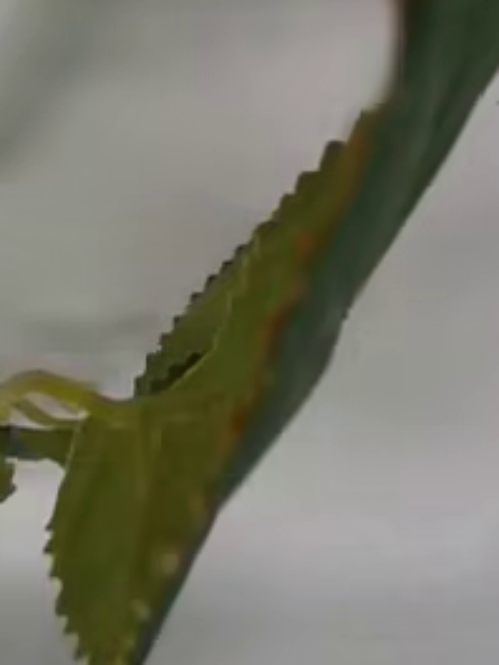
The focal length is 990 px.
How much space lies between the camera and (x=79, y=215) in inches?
4.95

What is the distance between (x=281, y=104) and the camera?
0.12m

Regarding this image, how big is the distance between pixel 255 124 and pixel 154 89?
14mm

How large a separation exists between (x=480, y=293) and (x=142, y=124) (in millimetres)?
52

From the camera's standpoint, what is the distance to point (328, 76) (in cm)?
12.5

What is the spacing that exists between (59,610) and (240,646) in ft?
0.10

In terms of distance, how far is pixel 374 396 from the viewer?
14.5 cm

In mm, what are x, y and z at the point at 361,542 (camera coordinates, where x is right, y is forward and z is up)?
(16, 155, -30)

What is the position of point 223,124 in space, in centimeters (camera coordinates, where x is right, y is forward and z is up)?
(-0.3, 12.4, 2.6)

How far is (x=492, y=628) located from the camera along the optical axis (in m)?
0.17

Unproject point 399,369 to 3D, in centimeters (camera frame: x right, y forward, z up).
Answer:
(2.0, 14.4, -0.5)

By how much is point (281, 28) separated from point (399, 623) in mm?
92

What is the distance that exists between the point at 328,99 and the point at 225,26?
1.6 centimetres

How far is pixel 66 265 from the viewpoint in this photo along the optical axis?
0.13 metres

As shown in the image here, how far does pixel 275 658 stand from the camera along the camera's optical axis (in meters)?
0.16

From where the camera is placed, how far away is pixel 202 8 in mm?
118

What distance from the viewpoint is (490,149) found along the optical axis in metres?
0.13
